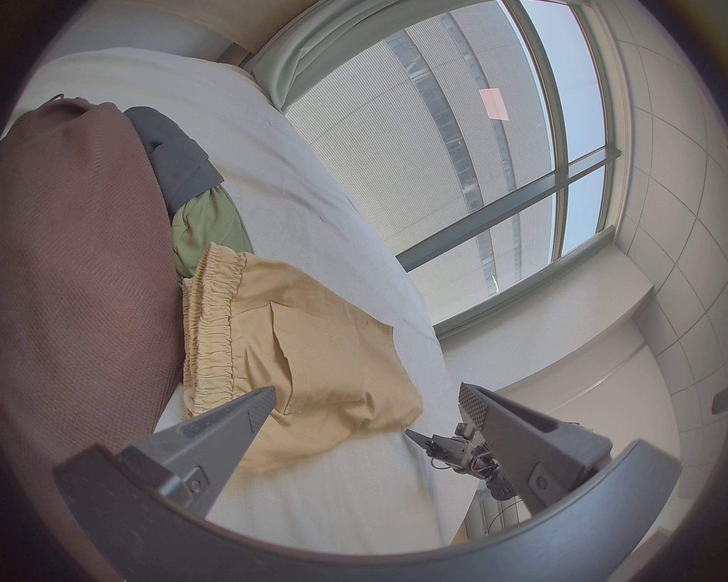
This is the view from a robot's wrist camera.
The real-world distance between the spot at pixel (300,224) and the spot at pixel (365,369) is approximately three hundred twelve millimetres.
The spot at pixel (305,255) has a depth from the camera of three hundred fifty-four millimetres.
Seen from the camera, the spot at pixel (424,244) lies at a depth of one thousand four hundred sixty-three millimetres.
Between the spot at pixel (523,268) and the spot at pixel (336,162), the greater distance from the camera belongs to the spot at pixel (523,268).
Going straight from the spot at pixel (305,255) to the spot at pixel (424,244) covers one thousand two hundred eighty-four millimetres.
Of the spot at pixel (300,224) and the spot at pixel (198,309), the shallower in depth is the spot at pixel (198,309).
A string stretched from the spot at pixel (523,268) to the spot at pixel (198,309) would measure two thousand four hundred ten millimetres.
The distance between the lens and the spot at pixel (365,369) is three hundred eighteen millimetres.
